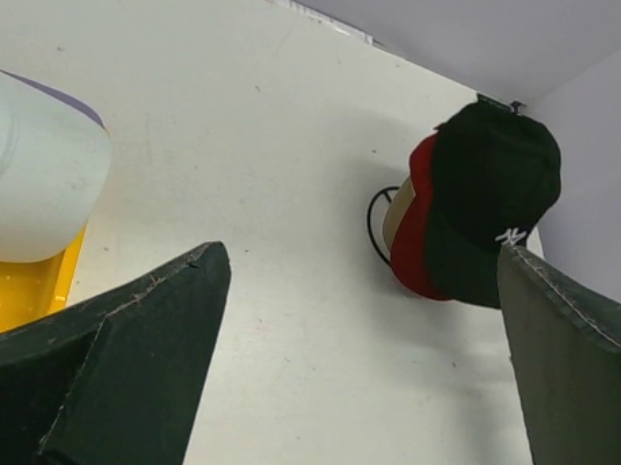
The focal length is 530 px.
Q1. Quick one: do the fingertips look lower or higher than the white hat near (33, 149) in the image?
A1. lower

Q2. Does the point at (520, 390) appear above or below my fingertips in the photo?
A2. below

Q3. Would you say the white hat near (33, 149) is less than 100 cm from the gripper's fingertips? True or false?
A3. true

